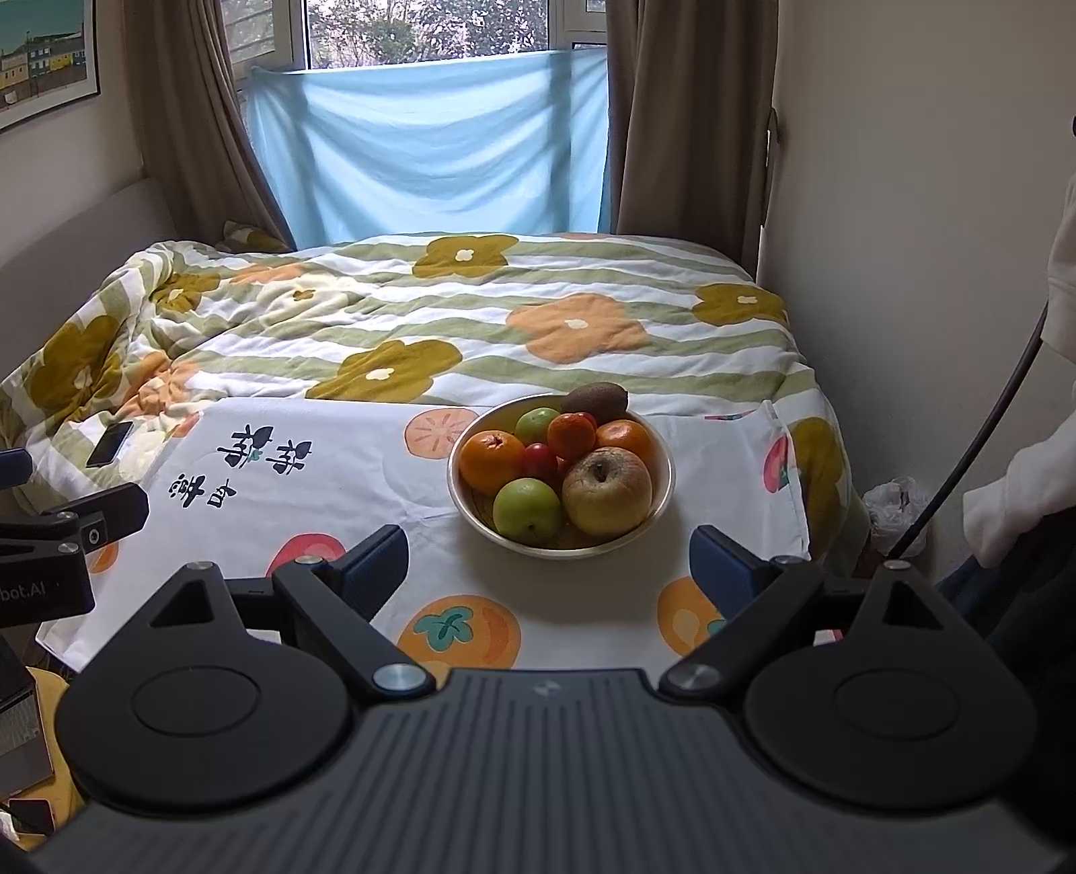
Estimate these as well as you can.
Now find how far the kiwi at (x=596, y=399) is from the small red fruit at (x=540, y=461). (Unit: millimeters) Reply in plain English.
Roughly 94 mm.
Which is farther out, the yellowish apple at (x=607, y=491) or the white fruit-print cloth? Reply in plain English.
The white fruit-print cloth sits farther back.
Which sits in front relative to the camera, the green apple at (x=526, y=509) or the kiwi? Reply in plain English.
The green apple is closer to the camera.
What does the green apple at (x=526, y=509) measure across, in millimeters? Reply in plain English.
Roughly 58 mm.
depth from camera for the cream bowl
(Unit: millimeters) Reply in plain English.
The cream bowl sits about 425 mm away.
